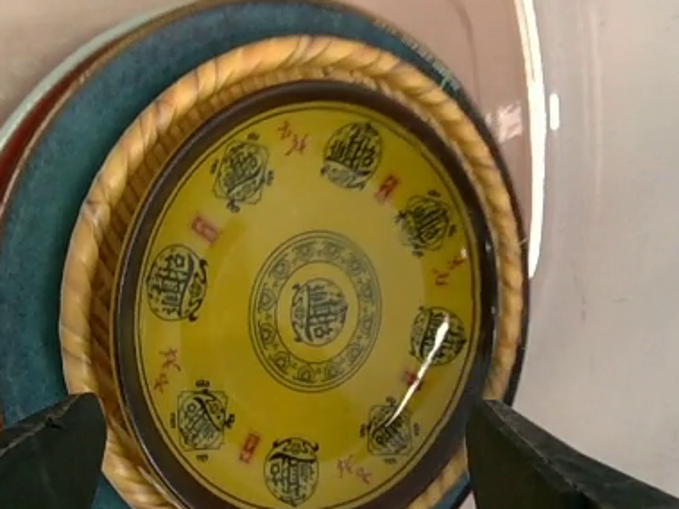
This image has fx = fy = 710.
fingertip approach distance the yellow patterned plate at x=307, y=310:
7.8 cm
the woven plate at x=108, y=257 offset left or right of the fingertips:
5.0 cm left
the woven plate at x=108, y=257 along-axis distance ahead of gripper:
5.7 cm
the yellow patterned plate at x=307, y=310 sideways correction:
0.5 cm right
